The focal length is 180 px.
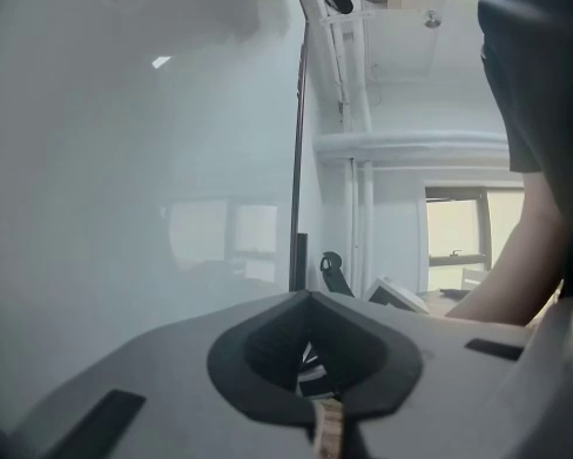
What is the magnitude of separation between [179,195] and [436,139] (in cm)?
187.3

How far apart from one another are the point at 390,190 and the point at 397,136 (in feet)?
2.016

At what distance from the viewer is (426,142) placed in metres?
1.162

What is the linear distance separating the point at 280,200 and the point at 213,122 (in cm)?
12.4

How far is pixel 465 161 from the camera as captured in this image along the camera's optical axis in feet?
4.242

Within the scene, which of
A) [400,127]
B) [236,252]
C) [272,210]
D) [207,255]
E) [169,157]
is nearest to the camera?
[169,157]

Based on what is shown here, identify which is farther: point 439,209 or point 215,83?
point 439,209

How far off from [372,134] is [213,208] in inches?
66.23

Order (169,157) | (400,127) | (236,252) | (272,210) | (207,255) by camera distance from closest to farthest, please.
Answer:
(169,157) < (207,255) < (236,252) < (272,210) < (400,127)

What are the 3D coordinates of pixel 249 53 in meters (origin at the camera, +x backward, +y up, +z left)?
(-0.126, 0.172, 0.043)

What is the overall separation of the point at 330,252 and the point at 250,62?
146.7 centimetres

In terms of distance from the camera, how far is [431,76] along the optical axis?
136.3 centimetres

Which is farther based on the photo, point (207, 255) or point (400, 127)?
point (400, 127)

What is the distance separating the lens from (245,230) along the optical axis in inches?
6.19

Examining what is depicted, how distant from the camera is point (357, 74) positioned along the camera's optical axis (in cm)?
127.3

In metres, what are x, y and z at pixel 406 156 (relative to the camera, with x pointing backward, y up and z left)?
(-1.408, 0.700, -1.181)

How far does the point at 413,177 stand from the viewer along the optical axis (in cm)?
160.3

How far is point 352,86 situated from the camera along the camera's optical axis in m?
1.464

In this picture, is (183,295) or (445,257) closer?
(183,295)

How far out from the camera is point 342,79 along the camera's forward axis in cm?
136.7

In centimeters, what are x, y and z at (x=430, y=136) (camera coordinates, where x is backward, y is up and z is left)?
(-112.6, 79.8, -126.5)

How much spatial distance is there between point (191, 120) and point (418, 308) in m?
0.241

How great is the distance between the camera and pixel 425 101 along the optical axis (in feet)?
4.551
